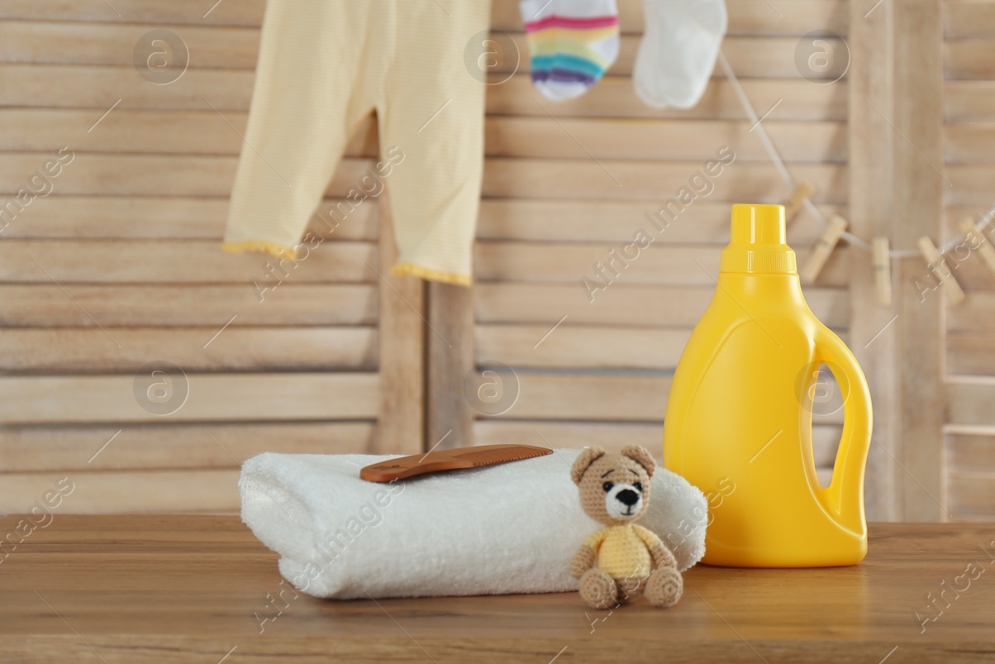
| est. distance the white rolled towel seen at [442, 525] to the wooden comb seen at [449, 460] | 9 cm |
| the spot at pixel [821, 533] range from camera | 104 cm |
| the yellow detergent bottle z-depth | 104 cm |
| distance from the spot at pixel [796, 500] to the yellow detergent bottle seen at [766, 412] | 7 cm |
